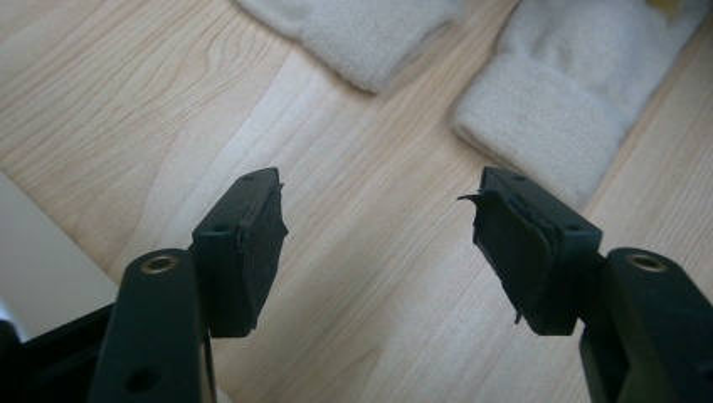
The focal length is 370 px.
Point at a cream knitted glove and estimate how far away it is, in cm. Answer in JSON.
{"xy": [554, 103], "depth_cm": 17.3}
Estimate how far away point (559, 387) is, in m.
0.152
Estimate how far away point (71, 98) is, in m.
0.173
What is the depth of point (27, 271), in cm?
14.6
